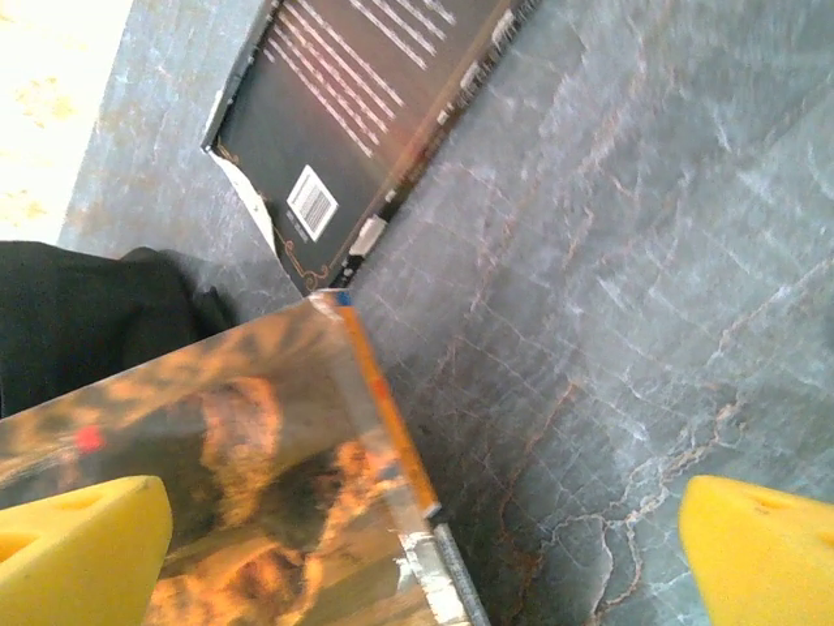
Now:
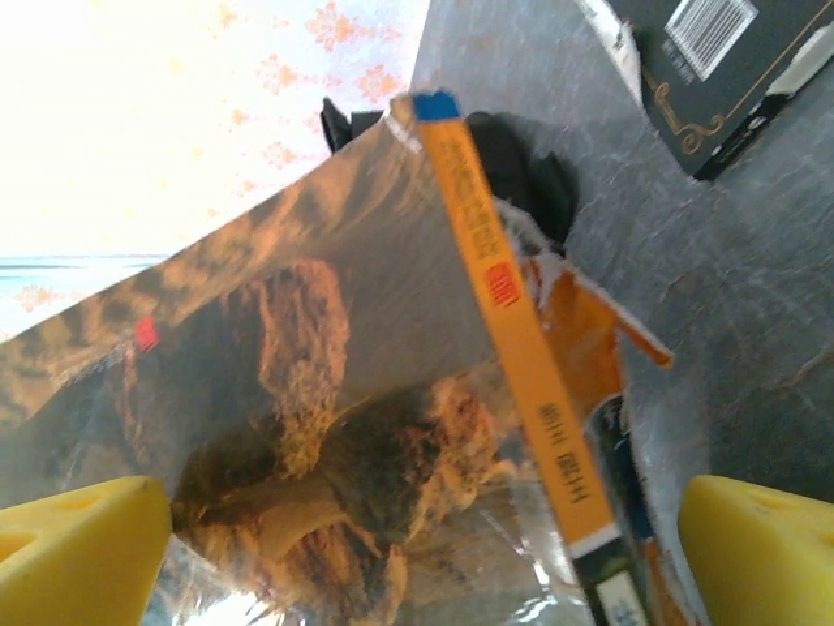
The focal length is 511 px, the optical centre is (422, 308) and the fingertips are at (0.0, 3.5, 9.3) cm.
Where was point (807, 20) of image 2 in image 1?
[362, 212]
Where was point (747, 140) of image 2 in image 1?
[345, 283]
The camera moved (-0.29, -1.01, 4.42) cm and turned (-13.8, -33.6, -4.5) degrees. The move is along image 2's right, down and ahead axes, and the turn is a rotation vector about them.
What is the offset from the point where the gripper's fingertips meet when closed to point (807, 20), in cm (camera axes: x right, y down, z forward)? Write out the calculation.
Same point in image 1: (362, 212)
Lens distortion: small
Without the rotation = (362, 212) rotated by (13.8, 33.6, 4.5) degrees = (708, 59)
Shift in x = 708 - 807 = -99 px
Pixels from centre = 708 - 422 = 286 px
Depth = (focal length * move right - pixels from centre * move ahead) / shift = (511 * (-0.29) - 286 * 4.42) / (-99) = (-148.19 - 1264.12) / (-99) = -1412.31 / (-99) = 14.3 cm
Right of the camera = (x - centre x) * depth / focal length = (807 - 422) * 14.3 / 511 = 10.8 cm
Down from the camera = (y - centre y) * depth / focal length = (20 - 308) * 14.3 / 511 = -8.1 cm
Offset = (right, down, depth) - fingertips = (10.8, -8.1, 14.3) - (0.0, 3.5, 9.3) = (10.8, -11.6, 5.0) cm
Between the fingers? no
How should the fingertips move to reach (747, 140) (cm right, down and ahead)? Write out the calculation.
Same point in image 1: (345, 283)
Lens distortion: small
Without the rotation = (345, 283) rotated by (13.8, 33.6, 4.5) degrees = (674, 150)
Shift in x = 674 - 747 = -73 px
Pixels from centre = 674 - 422 = 252 px
Depth = (focal length * move right - pixels from centre * move ahead) / shift = (511 * (-0.29) - 252 * 4.42) / (-73) = (-148.19 - 1113.84) / (-73) = -1262.03 / (-73) = 17.3 cm
Right of the camera = (x - centre x) * depth / focal length = (747 - 422) * 17.3 / 511 = 11.0 cm
Down from the camera = (y - centre y) * depth / focal length = (140 - 308) * 17.3 / 511 = -5.7 cm
Offset = (right, down, depth) - fingertips = (11.0, -5.7, 17.3) - (0.0, 3.5, 9.3) = (11.0, -9.2, 8.0) cm
Between the fingers? no
